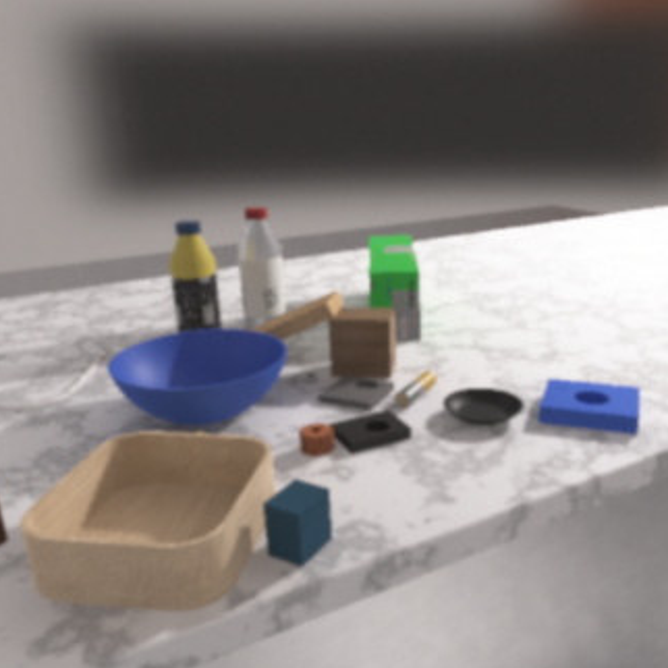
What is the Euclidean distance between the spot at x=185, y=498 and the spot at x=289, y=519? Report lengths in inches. 5.1 in
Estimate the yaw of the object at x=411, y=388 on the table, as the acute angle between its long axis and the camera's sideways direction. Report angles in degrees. 58°
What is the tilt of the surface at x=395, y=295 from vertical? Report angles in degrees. 0°
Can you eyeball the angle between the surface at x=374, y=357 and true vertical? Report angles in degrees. 0°
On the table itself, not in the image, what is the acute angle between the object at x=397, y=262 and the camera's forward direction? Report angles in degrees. 4°
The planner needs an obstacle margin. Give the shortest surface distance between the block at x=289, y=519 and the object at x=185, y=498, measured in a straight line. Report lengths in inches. 0.5 in
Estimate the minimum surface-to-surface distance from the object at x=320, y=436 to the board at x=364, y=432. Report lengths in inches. 0.3 in
